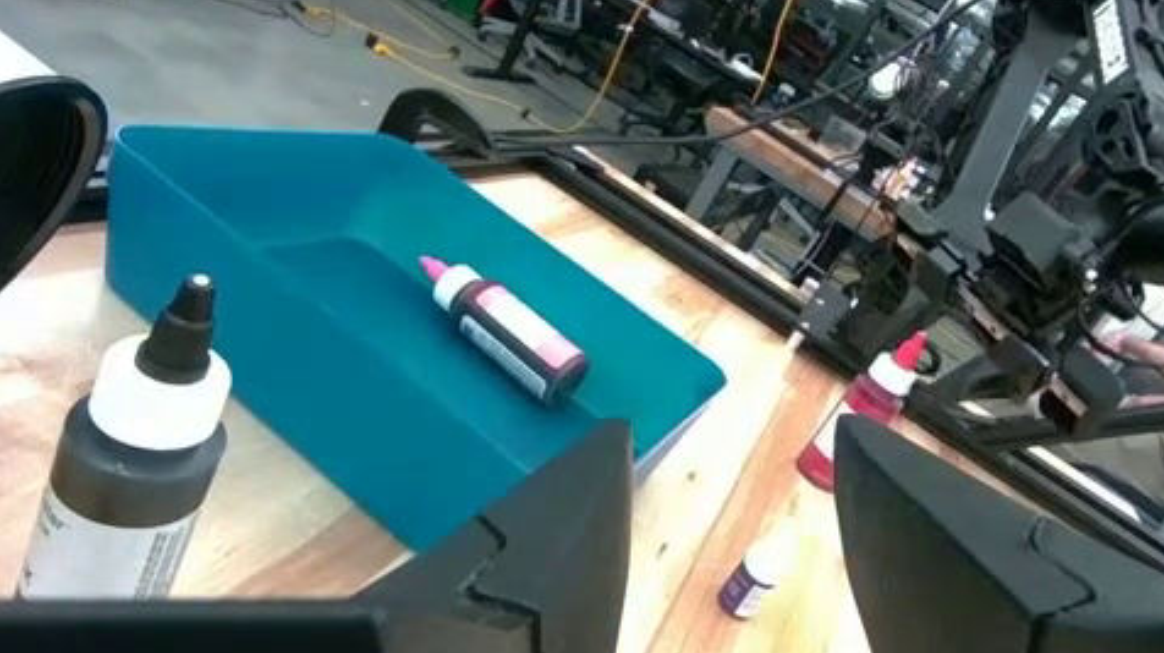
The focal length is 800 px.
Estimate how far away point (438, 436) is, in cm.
28.0
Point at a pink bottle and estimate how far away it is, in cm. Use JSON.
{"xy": [876, 392], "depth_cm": 51.2}
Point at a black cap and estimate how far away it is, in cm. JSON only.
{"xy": [177, 348], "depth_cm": 17.7}
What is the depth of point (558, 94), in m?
3.984
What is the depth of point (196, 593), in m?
0.248
